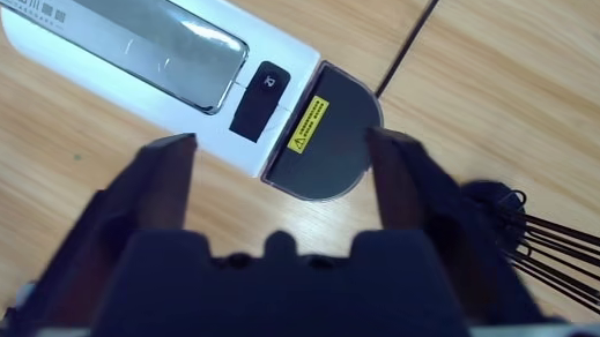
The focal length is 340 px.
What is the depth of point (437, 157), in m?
0.434
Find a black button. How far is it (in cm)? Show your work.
Pixel: (268, 84)
Edges: (242, 135), (277, 66)
Span in pixels = √((277 - 242)² + (135 - 66)²) = 77 px
Physical span ≈ 4.7 cm
Distance = focal length × physical span / span in pixels = 340 × 4.7 / 77 = 20.8 cm
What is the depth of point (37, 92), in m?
0.421
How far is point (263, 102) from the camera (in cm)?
20.6
